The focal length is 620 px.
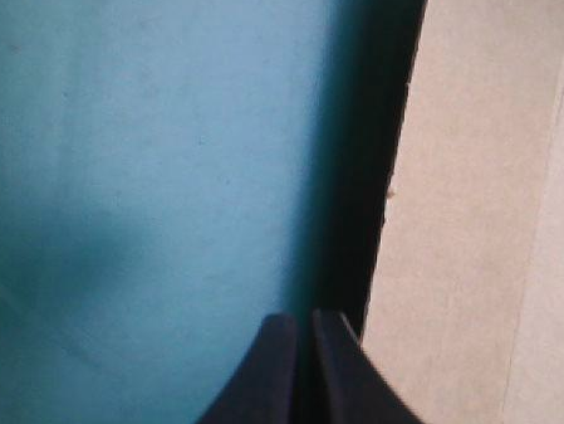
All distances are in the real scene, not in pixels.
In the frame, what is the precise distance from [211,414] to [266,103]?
0.447 ft

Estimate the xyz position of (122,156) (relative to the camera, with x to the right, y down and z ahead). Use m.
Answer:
(-0.047, -0.016, 0.185)

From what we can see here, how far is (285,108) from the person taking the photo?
0.207m

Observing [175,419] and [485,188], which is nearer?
[175,419]

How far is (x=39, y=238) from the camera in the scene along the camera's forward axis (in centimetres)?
17.8

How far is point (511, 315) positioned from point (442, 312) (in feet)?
0.125

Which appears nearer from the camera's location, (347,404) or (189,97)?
(347,404)

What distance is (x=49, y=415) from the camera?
183mm

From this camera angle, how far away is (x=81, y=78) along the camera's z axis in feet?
0.584

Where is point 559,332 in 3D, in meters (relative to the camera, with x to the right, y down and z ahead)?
(0.123, 0.054, 0.277)

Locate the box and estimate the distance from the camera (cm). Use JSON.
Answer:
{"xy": [554, 303], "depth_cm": 27.3}

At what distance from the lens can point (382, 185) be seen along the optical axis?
228mm

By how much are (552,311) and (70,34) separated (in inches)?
8.78

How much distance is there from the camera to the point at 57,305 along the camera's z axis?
7.14 inches

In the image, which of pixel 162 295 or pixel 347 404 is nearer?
pixel 347 404

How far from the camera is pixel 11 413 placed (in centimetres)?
17.9

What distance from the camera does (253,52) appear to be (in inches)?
7.88

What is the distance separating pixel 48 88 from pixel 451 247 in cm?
15.7
